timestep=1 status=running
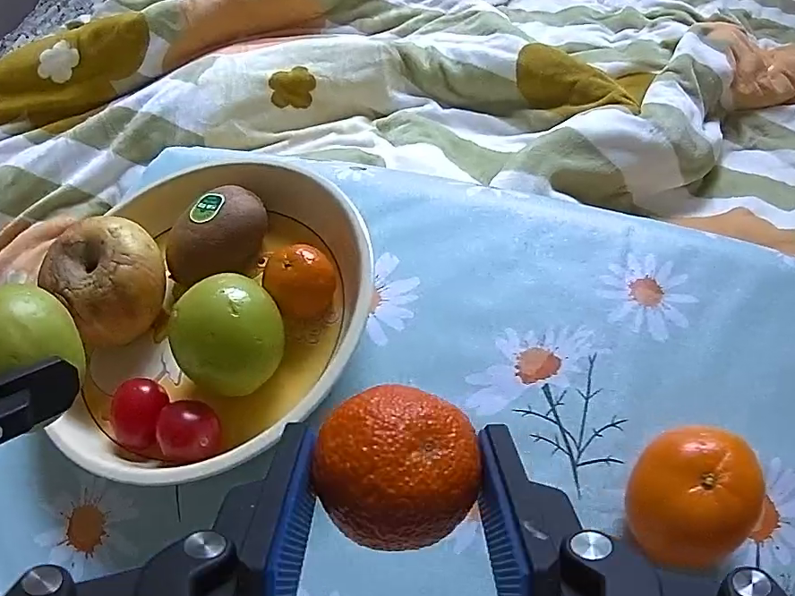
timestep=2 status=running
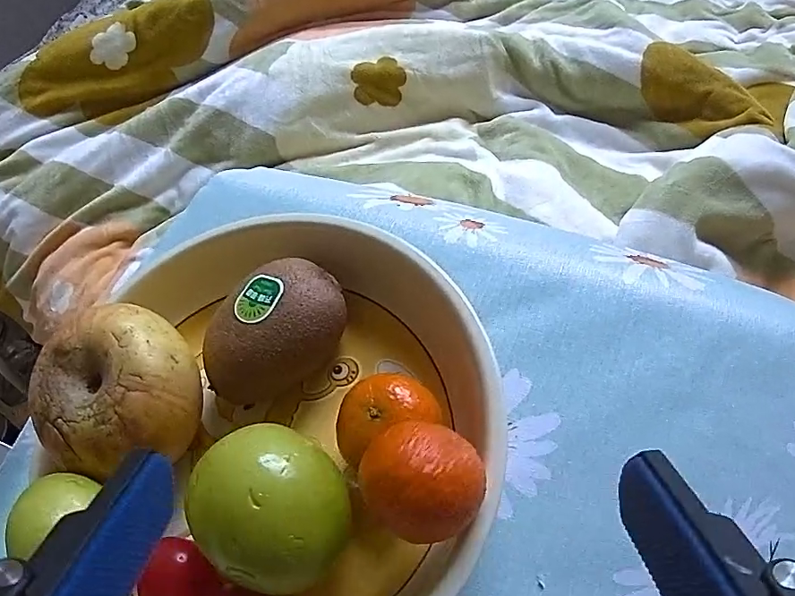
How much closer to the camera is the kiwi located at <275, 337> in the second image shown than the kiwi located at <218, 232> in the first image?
82 mm
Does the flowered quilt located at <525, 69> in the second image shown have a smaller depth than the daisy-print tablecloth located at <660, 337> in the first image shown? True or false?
False
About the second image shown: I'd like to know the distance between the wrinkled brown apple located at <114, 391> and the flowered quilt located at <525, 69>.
540 mm
